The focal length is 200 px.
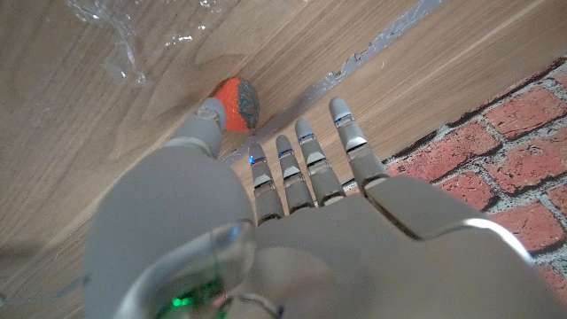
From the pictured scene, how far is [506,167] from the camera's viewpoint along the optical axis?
1.023 feet

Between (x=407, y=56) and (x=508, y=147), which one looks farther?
(x=508, y=147)

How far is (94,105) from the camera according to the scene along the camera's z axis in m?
0.151

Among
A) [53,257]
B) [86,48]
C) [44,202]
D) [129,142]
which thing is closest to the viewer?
[86,48]

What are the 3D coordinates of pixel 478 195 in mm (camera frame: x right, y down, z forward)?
(323, 45, 319)

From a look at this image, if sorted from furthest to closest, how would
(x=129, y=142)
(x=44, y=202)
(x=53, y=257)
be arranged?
(x=53, y=257), (x=44, y=202), (x=129, y=142)

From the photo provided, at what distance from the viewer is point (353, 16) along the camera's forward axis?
16.3 cm

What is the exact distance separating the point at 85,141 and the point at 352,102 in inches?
10.69

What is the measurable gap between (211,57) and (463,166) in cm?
42.1

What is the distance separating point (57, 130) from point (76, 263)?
28.4cm

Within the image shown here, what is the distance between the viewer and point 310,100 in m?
0.218

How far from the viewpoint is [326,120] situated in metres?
0.251

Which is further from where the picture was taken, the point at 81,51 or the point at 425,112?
the point at 425,112

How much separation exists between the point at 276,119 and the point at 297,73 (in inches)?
2.02

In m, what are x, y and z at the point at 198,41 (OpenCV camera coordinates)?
(-0.057, -0.081, 0.141)

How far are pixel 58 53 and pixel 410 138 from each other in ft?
1.492

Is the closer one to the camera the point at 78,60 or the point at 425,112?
the point at 78,60

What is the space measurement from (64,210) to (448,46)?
1.535 ft

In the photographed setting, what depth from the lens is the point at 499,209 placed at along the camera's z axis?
30.2cm

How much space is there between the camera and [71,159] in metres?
0.178

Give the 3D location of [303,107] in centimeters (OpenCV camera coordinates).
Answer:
(2.7, -5.9, 22.3)

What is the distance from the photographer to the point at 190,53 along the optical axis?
145mm

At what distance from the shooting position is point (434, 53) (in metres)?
0.225
